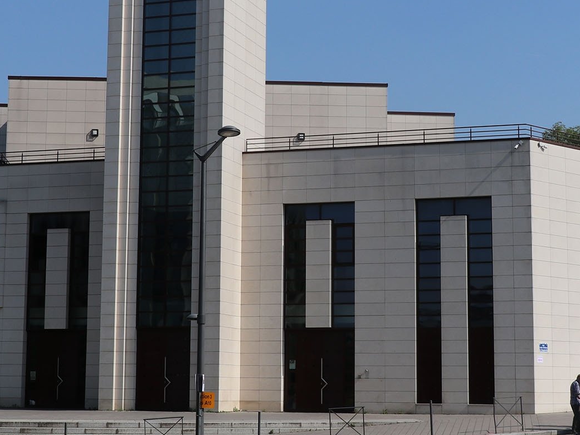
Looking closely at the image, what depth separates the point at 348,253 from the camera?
144 feet

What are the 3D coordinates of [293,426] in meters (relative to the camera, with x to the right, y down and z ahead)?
(0.11, 6.26, 34.79)

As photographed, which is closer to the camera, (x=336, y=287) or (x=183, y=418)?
(x=183, y=418)

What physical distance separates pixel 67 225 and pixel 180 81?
8051 mm

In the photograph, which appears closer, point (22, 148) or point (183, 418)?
point (183, 418)

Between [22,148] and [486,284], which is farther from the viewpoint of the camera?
[22,148]

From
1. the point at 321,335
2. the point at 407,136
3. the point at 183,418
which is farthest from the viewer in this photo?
the point at 407,136

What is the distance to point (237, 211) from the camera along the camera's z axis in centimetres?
4477

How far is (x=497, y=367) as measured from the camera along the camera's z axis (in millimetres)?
41674

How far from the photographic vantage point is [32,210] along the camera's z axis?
47676 mm

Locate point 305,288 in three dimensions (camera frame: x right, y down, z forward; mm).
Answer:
(591, 2708, 44048)

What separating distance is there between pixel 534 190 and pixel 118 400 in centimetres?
1729

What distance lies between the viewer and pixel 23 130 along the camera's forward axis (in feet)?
198

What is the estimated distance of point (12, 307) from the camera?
47.4 m

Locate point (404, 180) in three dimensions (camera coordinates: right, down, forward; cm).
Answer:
(432, -141, 4340)

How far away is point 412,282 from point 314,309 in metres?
3.89

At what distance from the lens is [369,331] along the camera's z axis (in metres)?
43.2

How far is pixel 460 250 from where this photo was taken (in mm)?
42570

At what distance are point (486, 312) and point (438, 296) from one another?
72.2 inches

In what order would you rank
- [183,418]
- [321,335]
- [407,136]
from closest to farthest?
[183,418], [321,335], [407,136]

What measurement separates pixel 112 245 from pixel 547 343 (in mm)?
16585

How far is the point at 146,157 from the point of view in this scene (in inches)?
1744

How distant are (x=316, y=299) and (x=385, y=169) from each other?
5.59m
